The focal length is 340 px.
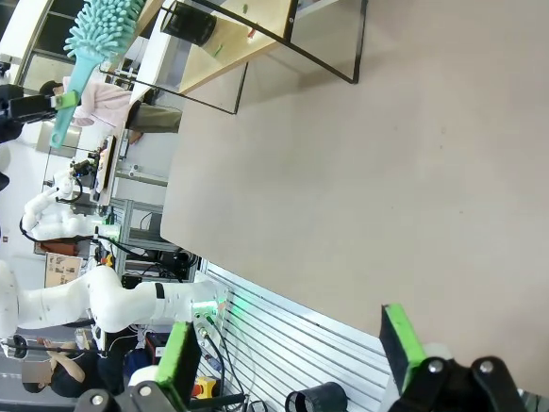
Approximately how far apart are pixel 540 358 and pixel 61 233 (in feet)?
8.03

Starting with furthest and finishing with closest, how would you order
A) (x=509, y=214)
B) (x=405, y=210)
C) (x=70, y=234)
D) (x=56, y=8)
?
1. (x=56, y=8)
2. (x=70, y=234)
3. (x=405, y=210)
4. (x=509, y=214)

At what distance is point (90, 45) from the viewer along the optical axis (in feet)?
1.36

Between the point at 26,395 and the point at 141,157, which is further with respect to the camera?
the point at 141,157

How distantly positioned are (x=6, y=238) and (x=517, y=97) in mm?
6635

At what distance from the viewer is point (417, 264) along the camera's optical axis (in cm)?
39.9

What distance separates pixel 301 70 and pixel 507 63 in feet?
1.37

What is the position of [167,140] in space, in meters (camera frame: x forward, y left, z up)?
(4.462, 1.472, 0.913)

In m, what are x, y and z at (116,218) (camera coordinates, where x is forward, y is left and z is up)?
(2.467, 1.239, -0.090)

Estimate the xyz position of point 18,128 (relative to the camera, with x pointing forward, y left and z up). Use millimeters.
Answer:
(413, 399, 124)

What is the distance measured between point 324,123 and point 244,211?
0.27 meters

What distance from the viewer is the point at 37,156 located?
15.154 ft

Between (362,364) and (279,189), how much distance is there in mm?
375

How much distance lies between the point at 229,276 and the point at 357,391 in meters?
0.55

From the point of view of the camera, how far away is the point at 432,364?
8.9 cm

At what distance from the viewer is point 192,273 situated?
2.52 m

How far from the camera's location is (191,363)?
0.12 meters

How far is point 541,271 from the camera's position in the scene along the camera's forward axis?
0.890 feet

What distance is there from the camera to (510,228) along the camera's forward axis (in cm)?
30.9

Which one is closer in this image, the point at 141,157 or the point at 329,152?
the point at 329,152

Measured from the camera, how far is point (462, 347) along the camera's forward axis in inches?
12.89

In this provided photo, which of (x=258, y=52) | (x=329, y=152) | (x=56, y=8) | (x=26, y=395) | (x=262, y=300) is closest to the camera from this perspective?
(x=258, y=52)

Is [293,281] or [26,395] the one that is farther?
[26,395]
